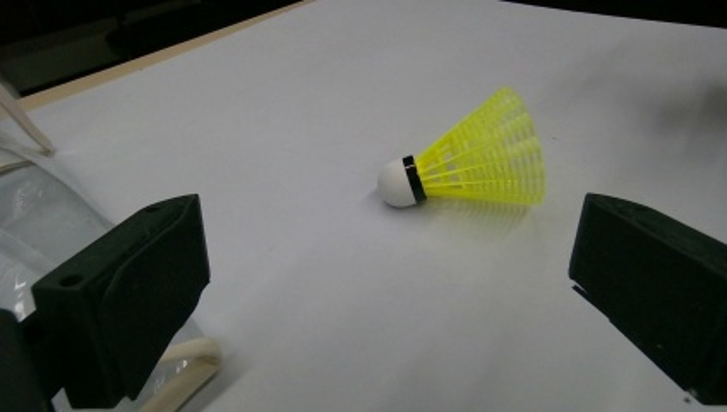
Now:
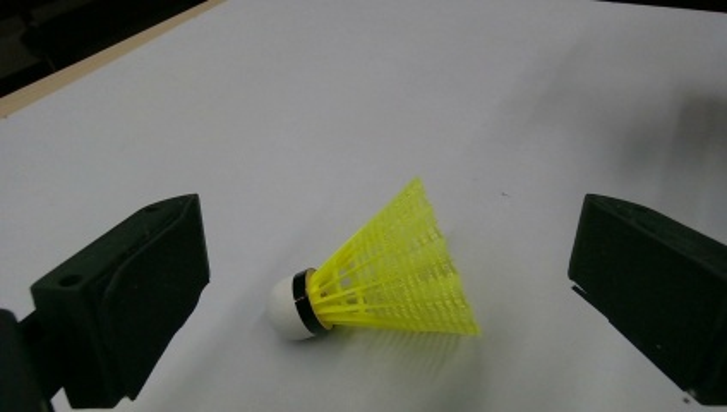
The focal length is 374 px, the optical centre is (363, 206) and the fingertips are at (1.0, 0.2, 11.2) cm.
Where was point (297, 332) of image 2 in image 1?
[404, 199]
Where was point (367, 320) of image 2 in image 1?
[461, 193]
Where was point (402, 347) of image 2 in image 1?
[478, 219]
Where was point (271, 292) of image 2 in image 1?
[385, 166]
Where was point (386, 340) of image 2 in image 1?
[466, 214]
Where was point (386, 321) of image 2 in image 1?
[475, 194]
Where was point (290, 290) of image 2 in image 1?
[402, 165]
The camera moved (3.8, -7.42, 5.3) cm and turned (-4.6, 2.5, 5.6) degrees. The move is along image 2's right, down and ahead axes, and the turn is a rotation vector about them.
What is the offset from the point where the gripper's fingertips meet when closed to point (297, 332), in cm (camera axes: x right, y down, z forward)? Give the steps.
Same point in image 1: (404, 199)
Lens distortion: small
Corrected for the turn = (404, 199) rotated by (4.6, -2.5, -5.6) degrees = (385, 166)
Disparity in y = 166 - 332 = -166 px
Pixels from centre = 166 - 206 = -40 px
Depth = (focal length * move down - pixels from centre * move ahead) / disparity = (374 * (-7.42) - (-40) * 5.3) / (-166) = (-2775.08 - (-212)) / (-166) = -2563.08 / (-166) = 15.4 cm
Right of the camera = (x - centre x) * depth / focal length = (297 - 363) * 15.4 / 374 = -2.7 cm
Down from the camera = (y - centre y) * depth / focal length = (332 - 206) * 15.4 / 374 = 5.2 cm
Offset = (right, down, depth) - fingertips = (-2.7, 5.2, 15.4) - (1.0, 0.2, 11.2) = (-3.7, 5.0, 4.2) cm
If I closed now, would that point be between the fingertips? no
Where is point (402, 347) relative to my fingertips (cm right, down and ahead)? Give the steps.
Same point in image 1: (478, 219)
Lens distortion: small
Corrected for the turn = (478, 219) rotated by (4.6, -2.5, -5.6) degrees = (460, 179)
Disparity in y = 179 - 347 = -168 px
Pixels from centre = 179 - 206 = -27 px
Depth = (focal length * move down - pixels from centre * move ahead) / disparity = (374 * (-7.42) - (-27) * 5.3) / (-168) = (-2775.08 - (-143.1)) / (-168) = -2631.98 / (-168) = 15.7 cm
Right of the camera = (x - centre x) * depth / focal length = (402 - 363) * 15.7 / 374 = 1.6 cm
Down from the camera = (y - centre y) * depth / focal length = (347 - 206) * 15.7 / 374 = 5.9 cm
Offset = (right, down, depth) - fingertips = (1.6, 5.9, 15.7) - (1.0, 0.2, 11.2) = (0.6, 5.7, 4.5) cm
If I closed now, would that point be between the fingertips? no
